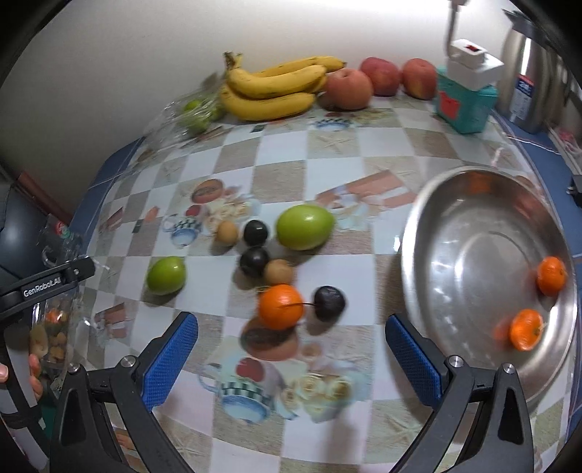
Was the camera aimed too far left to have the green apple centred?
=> no
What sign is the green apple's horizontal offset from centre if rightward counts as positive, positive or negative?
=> negative
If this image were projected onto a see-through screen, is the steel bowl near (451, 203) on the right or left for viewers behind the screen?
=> left
